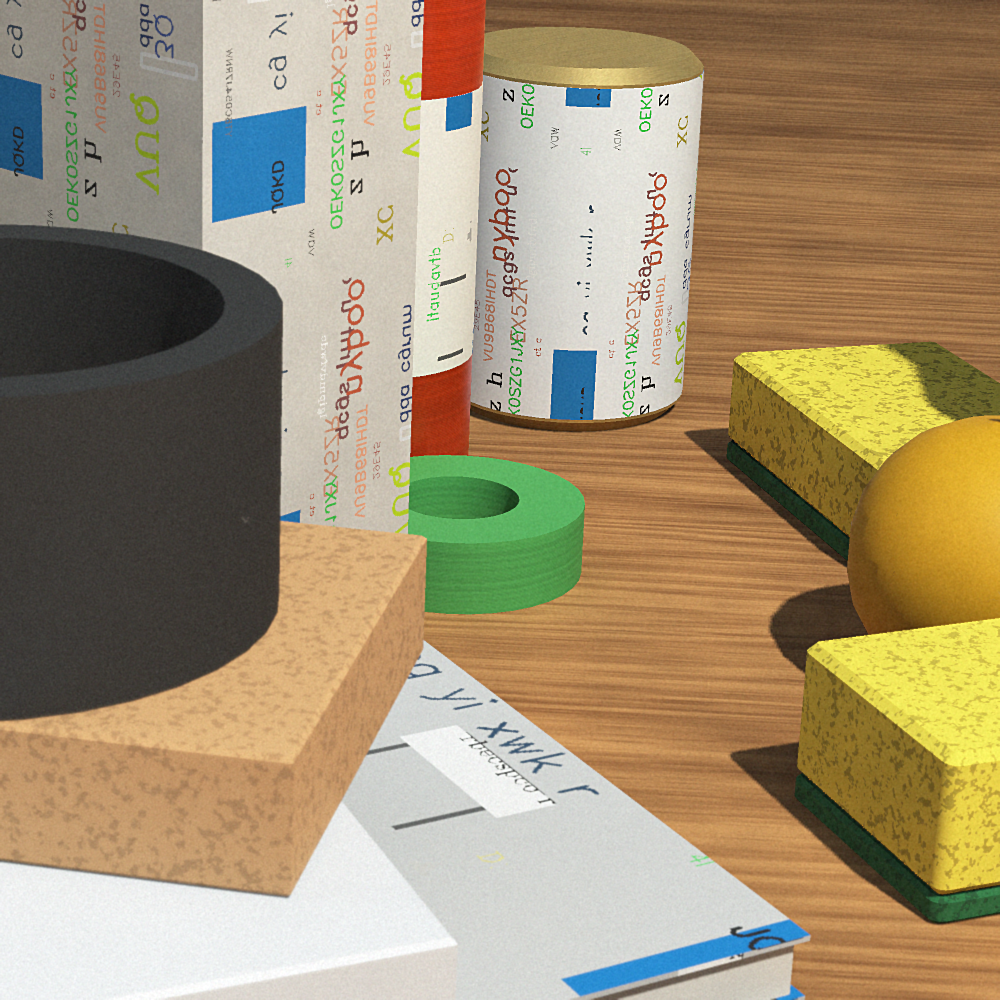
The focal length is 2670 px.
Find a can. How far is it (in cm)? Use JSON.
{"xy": [584, 226], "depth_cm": 77.8}
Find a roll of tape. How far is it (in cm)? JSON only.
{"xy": [503, 538], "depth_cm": 66.4}
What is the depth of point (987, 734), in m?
0.52
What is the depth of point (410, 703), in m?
0.51
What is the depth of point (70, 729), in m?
0.38
